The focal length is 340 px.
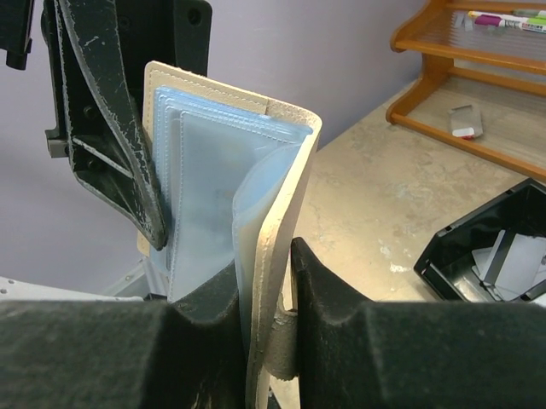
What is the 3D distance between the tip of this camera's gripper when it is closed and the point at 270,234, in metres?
0.070

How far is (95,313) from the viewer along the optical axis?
1.36 inches

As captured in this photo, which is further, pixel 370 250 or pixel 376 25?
pixel 376 25

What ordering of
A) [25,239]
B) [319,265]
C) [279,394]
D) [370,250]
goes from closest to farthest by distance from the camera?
[319,265] → [279,394] → [370,250] → [25,239]

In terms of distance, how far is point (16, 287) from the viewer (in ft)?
1.080

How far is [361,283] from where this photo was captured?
1.664 ft

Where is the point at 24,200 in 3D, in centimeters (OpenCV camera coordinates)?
(-41.9, -1.4, 54.4)

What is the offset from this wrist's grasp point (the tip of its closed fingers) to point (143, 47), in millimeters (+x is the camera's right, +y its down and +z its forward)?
(-68, -99, 20)

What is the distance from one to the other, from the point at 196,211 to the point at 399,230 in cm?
45.4

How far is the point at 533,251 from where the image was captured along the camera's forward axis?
1.405 ft

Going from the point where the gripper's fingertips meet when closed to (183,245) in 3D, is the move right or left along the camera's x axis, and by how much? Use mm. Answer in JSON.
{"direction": "left", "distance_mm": 43}

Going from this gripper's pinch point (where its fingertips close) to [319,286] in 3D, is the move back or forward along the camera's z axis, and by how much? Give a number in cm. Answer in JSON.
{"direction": "back", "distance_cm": 5.9}

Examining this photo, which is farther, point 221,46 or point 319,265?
point 221,46

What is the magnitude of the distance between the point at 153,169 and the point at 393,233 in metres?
0.461

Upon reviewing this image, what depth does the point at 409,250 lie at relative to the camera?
20.07 inches

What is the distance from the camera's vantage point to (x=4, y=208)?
53.6cm

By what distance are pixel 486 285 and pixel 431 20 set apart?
18.50 inches

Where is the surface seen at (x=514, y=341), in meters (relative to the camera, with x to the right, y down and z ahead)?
(0.023, 0.013, 0.032)

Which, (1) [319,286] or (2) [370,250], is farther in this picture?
(2) [370,250]

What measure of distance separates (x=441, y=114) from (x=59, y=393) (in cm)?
74.2

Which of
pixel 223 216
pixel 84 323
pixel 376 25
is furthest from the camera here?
pixel 376 25

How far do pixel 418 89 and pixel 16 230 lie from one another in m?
0.792

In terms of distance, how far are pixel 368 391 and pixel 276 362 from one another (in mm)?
67

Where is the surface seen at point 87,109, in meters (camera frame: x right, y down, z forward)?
(-0.098, -0.051, 0.170)

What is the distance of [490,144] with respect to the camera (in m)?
0.569

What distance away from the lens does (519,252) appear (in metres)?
0.434

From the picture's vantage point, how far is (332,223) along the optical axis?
0.598m
